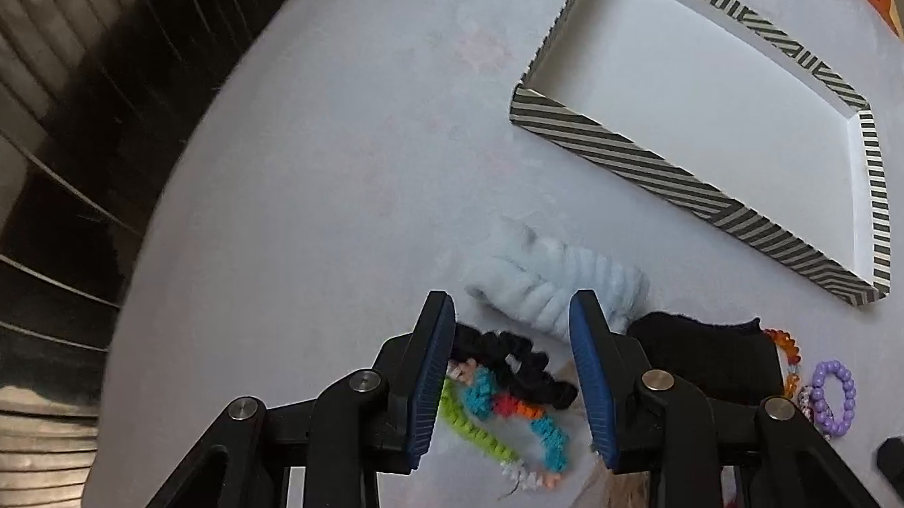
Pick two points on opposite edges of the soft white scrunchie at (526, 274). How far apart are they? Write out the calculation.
True size ≈ 4.2 cm
Edge pixels: (538, 329), (571, 246)
Size in pixels = sqrt((571 - 538)^2 + (329 - 246)^2) = 89 px
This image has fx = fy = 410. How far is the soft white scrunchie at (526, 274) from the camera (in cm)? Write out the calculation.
Depth = focal length * true size / size in pixels = 410 * 4.2 / 89 = 19.3 cm
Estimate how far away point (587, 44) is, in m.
0.299
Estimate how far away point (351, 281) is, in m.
0.202
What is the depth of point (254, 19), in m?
0.361
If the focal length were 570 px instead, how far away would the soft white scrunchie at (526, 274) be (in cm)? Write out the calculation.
Depth = focal length * true size / size in pixels = 570 * 4.2 / 89 = 26.9 cm
